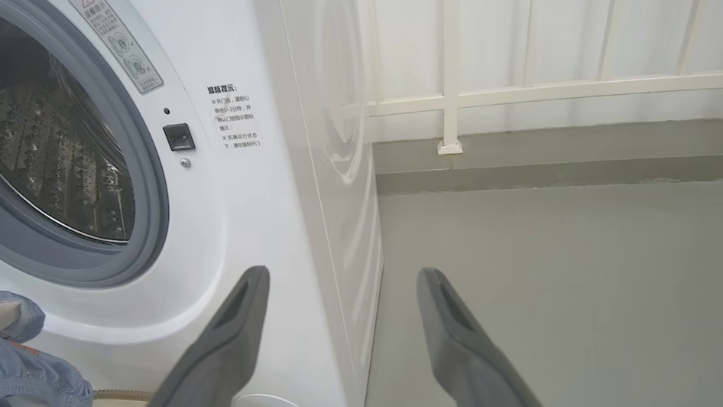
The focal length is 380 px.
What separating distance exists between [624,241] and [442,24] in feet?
2.09

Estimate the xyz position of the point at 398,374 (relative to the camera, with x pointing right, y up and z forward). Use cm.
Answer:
(5.6, -26.1, 57.8)

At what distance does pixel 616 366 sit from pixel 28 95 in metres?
0.85

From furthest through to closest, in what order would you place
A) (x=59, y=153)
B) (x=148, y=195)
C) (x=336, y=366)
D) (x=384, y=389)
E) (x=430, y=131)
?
(x=430, y=131) > (x=384, y=389) > (x=59, y=153) > (x=336, y=366) > (x=148, y=195)

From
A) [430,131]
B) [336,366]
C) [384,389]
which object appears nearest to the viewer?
[336,366]

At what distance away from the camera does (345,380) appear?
416mm

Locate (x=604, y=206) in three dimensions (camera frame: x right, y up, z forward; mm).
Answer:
(532, -8, 868)

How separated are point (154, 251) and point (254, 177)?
0.547 ft

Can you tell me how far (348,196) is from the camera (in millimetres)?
456

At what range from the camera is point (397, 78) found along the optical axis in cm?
105.1

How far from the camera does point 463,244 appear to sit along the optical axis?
826 mm

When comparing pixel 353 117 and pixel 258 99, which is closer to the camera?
pixel 258 99

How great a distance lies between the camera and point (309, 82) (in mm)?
315

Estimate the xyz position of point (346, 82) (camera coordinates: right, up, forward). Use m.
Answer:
(-0.019, 0.146, 0.459)

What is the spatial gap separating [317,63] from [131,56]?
149mm

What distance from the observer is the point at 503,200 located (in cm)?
95.4

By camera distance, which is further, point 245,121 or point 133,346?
point 133,346

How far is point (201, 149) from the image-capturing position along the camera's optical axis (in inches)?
11.51

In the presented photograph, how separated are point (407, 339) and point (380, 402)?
0.396 ft

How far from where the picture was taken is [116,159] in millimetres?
438

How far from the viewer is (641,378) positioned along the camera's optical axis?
1.716ft

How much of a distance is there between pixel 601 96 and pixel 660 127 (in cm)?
16.6

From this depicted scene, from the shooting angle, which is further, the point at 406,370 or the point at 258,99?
the point at 406,370
